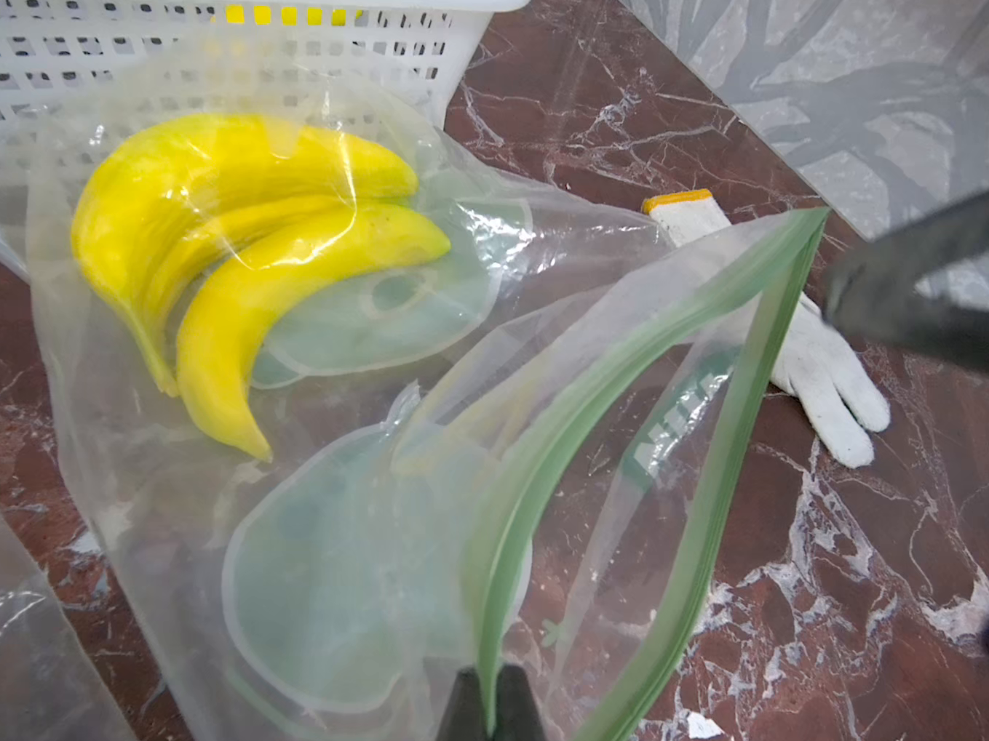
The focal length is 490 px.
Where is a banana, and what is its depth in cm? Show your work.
Location: (347, 243)
Edges: (194, 421), (380, 203)
Size in the image = √((380 - 194)² + (421 - 203)²) = 287 px
True size ≈ 12.4 cm
Depth = focal length × true size / size in the image = 490 × 12.4 / 287 = 21.2 cm
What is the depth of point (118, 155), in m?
0.179
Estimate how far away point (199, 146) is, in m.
0.190
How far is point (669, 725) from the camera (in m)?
0.203
